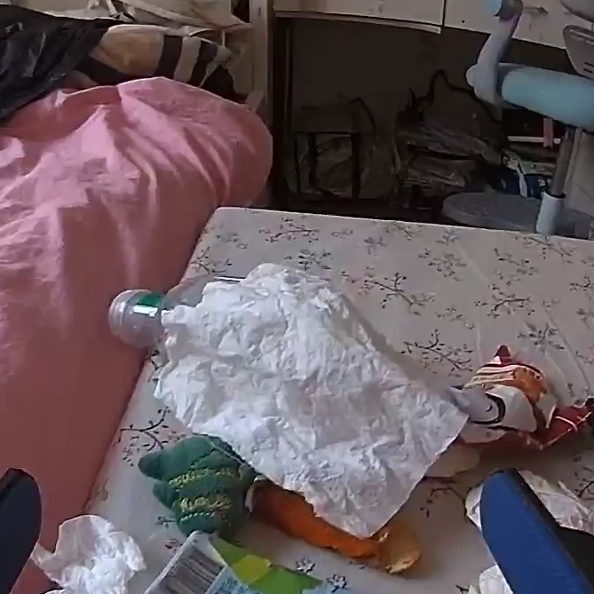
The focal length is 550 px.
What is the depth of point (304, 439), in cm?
27.2
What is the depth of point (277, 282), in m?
0.296
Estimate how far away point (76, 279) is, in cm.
38.2
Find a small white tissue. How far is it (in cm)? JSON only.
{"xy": [273, 366], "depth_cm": 27.1}
